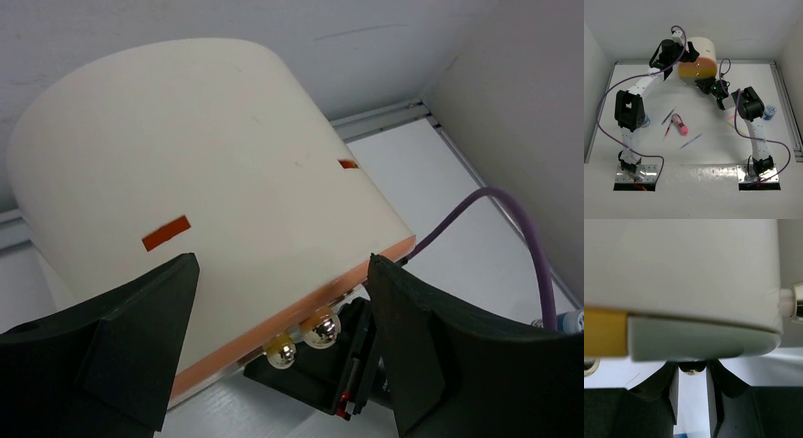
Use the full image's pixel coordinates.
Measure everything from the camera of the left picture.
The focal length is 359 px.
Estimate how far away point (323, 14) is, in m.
0.40
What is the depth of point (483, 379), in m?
0.06
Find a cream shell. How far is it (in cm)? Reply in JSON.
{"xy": [201, 173], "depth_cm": 17.3}
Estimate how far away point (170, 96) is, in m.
0.19
